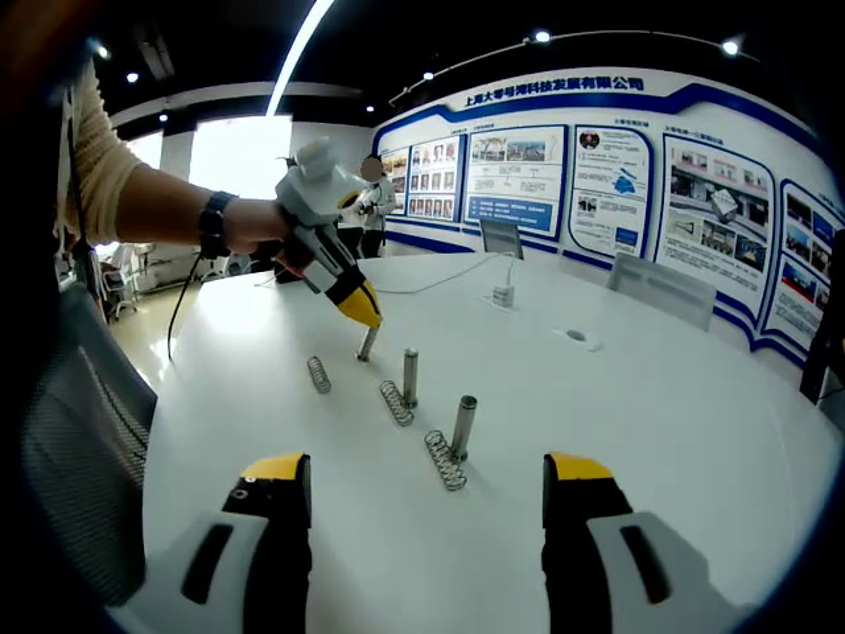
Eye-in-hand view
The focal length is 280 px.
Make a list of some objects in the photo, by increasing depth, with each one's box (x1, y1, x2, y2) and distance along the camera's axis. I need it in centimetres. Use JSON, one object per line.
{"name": "metal spring", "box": [424, 429, 467, 491], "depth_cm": 17.8}
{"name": "dark wristwatch", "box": [198, 192, 236, 259], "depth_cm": 19.9}
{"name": "metal spring", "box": [379, 380, 415, 427], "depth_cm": 25.3}
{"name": "metal spring", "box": [308, 357, 331, 394], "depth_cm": 27.2}
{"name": "white round plastic object", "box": [552, 328, 602, 351], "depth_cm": 43.1}
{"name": "small white device", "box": [492, 285, 515, 308], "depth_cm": 52.2}
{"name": "gray office chair", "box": [479, 219, 524, 260], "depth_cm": 199.1}

